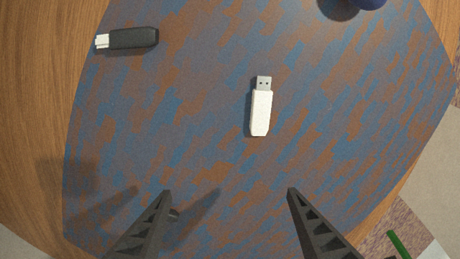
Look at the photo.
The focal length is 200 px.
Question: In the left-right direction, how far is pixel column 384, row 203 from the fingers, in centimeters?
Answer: 24.9 centimeters to the right

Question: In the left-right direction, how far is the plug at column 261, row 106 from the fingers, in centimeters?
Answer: 2.7 centimeters to the right

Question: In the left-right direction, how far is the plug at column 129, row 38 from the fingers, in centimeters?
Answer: 7.8 centimeters to the left

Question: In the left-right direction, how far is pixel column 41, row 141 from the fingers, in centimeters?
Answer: 24.1 centimeters to the left

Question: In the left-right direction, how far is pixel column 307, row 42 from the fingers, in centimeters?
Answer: 6.8 centimeters to the right

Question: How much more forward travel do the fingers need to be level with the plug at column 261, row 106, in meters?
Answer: 0.057 meters

